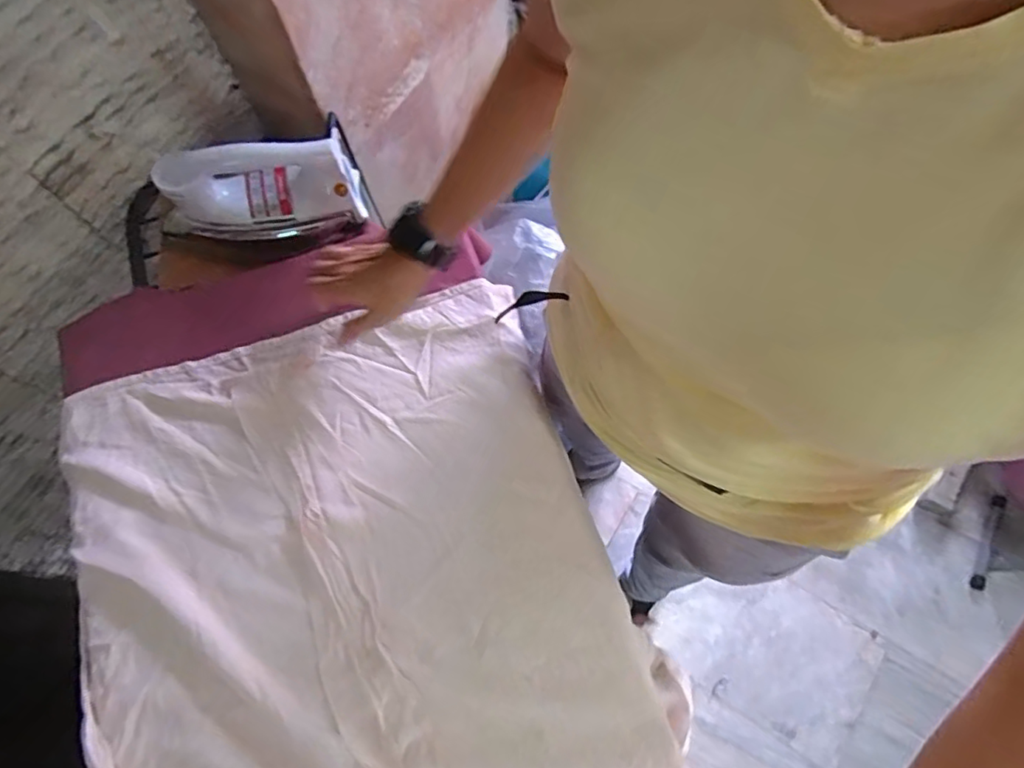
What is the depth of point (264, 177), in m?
0.61
